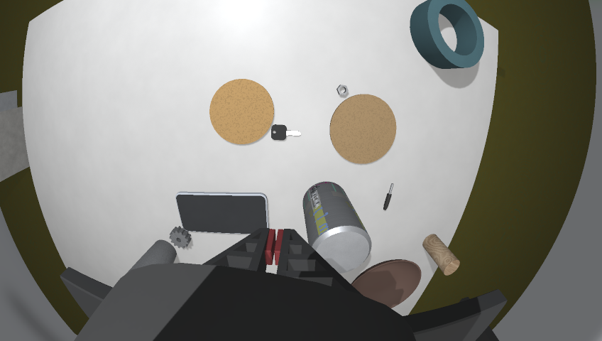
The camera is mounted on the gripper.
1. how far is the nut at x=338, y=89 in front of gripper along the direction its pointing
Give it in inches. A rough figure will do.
8 inches
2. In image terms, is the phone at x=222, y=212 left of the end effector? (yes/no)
yes
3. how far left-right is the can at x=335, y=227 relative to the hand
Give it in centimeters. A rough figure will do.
right 4 centimeters
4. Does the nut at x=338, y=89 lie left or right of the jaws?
right
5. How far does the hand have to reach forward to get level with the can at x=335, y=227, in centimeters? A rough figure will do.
10 centimeters
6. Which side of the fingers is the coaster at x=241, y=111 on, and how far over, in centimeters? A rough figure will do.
left 7 centimeters
